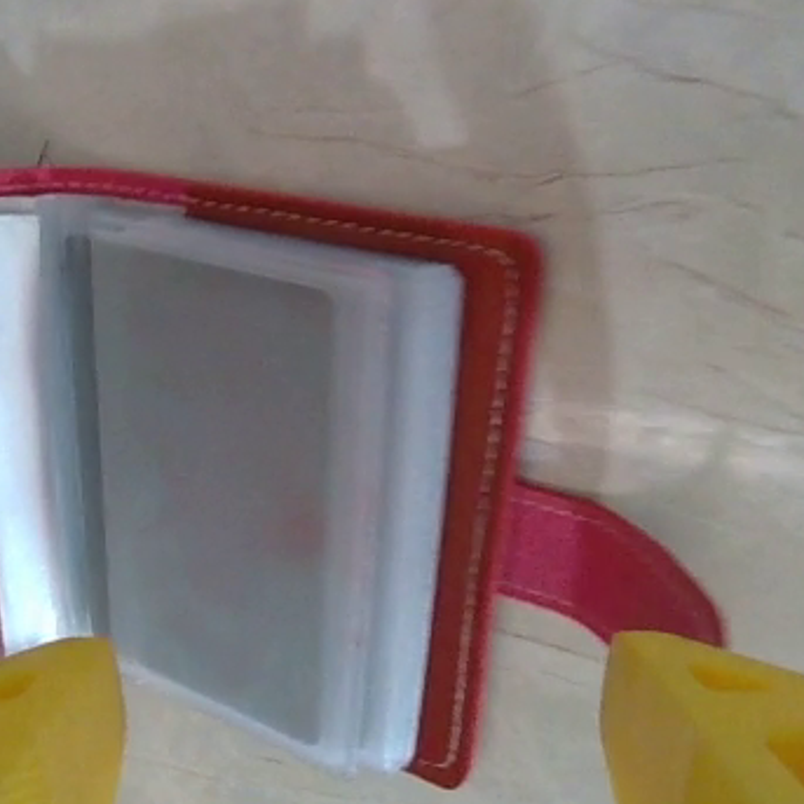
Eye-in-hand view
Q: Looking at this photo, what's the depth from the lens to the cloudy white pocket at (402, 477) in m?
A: 0.144m
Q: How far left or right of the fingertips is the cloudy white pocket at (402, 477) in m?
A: 0.007m right
